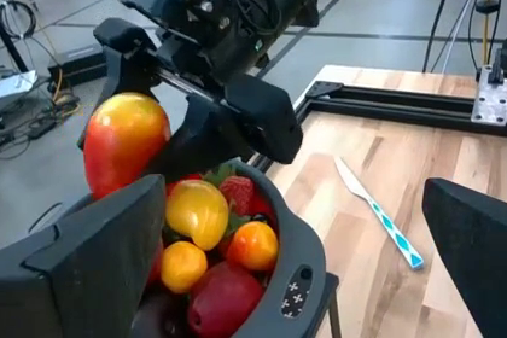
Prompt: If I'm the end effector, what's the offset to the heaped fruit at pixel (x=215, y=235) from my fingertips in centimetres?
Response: Left by 4.0 centimeters, down by 10.2 centimeters, forward by 12.0 centimeters

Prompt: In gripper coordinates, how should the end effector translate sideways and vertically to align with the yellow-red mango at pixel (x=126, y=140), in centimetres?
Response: Left by 9.4 centimeters, down by 3.7 centimeters

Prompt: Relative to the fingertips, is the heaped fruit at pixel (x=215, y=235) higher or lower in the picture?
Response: Lower

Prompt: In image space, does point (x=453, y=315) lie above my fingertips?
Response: No

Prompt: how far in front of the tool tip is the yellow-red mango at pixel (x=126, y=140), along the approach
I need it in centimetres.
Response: 12.9 centimeters

